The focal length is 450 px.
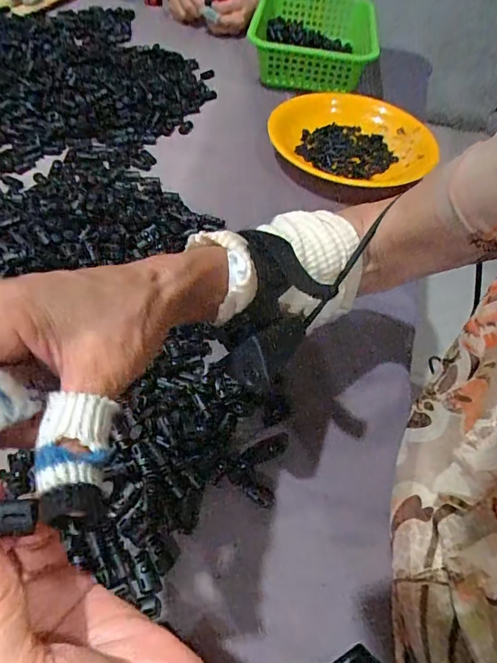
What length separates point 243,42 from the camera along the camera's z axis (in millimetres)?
871

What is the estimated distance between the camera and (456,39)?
4.425 feet

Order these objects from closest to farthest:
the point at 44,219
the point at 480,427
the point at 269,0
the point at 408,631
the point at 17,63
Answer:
the point at 480,427 → the point at 408,631 → the point at 44,219 → the point at 17,63 → the point at 269,0

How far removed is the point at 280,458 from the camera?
1.260 feet

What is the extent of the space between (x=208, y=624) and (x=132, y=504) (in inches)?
3.83

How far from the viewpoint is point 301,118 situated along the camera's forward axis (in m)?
0.683

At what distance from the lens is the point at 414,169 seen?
0.625 m

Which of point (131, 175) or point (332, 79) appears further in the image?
point (332, 79)

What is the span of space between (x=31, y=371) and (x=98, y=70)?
0.656 m

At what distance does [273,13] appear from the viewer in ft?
2.836

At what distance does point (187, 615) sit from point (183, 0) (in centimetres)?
101.7

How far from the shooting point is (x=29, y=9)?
89.6 centimetres

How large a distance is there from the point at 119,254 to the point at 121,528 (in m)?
0.273

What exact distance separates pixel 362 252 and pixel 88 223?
0.310 m

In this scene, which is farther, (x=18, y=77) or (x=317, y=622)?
(x=18, y=77)

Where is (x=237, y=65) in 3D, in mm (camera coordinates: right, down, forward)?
(-20, -499, 829)

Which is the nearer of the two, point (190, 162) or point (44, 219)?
point (44, 219)

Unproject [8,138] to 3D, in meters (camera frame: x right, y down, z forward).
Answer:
(-0.339, -0.273, 0.630)

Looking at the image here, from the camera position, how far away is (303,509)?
361mm

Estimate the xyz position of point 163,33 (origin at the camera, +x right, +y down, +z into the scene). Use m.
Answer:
(-0.165, -0.579, 0.858)

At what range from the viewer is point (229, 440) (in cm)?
38.6

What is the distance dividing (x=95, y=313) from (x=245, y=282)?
3.81 inches

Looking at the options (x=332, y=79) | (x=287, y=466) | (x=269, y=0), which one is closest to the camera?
(x=287, y=466)
